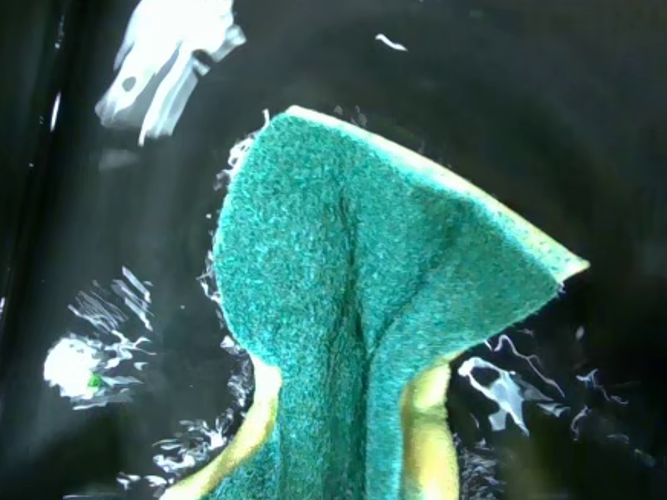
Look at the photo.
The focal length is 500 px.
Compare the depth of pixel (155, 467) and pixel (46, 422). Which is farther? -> pixel (155, 467)
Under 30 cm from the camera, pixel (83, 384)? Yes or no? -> yes
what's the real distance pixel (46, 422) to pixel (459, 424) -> around 9 cm
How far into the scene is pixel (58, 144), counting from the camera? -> around 13 cm
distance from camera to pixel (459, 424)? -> around 13 cm
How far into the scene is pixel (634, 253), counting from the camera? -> around 12 cm
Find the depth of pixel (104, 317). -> around 14 cm
